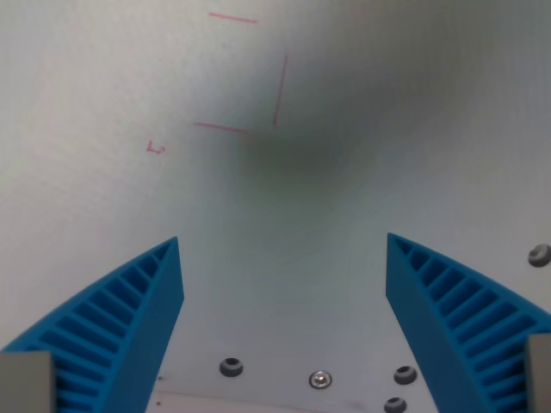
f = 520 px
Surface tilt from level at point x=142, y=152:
0°
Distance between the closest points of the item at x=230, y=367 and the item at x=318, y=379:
0.051 m
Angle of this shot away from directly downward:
21°
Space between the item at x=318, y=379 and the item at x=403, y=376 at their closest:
0.048 m
